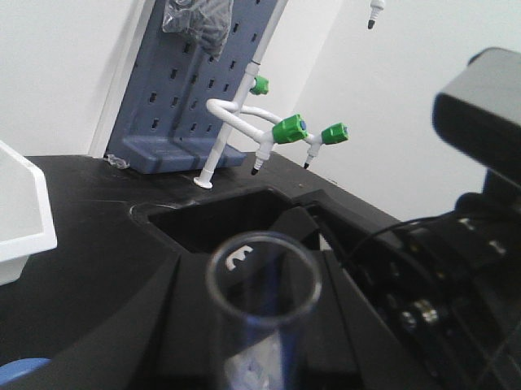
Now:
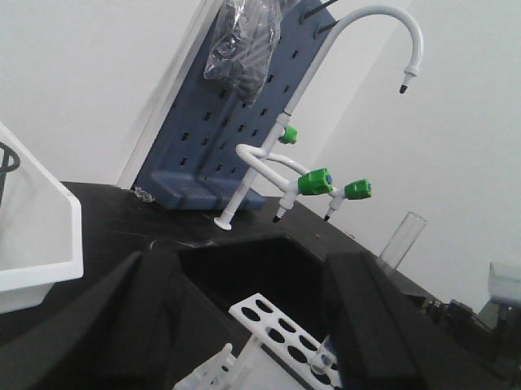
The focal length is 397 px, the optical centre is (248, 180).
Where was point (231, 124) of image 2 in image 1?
[200, 80]
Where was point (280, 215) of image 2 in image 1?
[258, 167]
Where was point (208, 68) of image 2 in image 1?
[166, 20]
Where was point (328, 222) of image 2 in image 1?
[308, 170]
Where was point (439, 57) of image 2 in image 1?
out of view
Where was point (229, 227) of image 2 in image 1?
[209, 186]
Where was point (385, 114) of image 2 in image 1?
[357, 56]
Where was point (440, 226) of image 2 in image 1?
[418, 163]
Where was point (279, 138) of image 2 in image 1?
[250, 89]
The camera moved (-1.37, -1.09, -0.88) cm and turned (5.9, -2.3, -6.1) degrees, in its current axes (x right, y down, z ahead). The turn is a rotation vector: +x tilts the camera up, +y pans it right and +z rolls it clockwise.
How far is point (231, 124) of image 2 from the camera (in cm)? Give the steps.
In image 1: (200, 80)
Lens distortion: small
Without the rotation = (200, 80) rotated by (-5.9, 2.3, 6.1) degrees = (225, 119)
Parallax in x = 225 - 231 = -6 px, too small to triangulate
Depth by eye ≈ 93.3 cm
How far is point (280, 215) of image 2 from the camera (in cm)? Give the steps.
In image 1: (258, 167)
Lens distortion: small
Without the rotation = (258, 167) rotated by (-5.9, 2.3, 6.1) degrees = (273, 210)
Parallax in x = 273 - 280 = -7 px, too small to triangulate
Depth by eye ≈ 70.1 cm
